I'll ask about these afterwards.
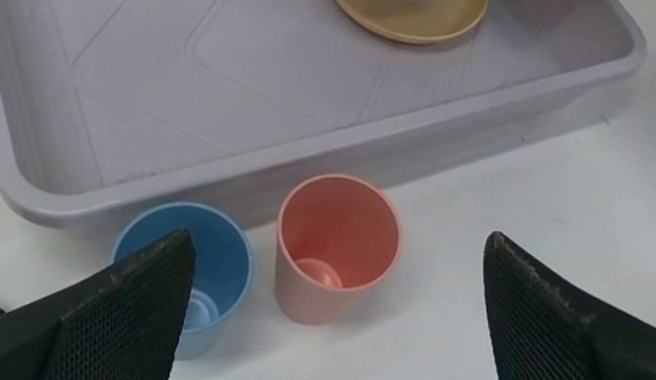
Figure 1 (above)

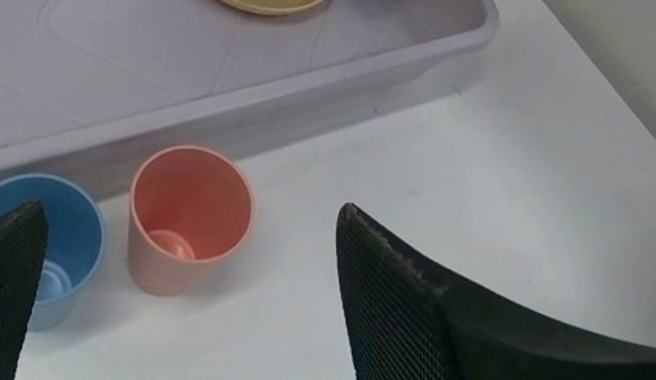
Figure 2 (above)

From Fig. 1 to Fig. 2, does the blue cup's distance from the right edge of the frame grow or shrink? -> Grow.
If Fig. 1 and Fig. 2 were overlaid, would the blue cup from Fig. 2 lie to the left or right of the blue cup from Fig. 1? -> Left.
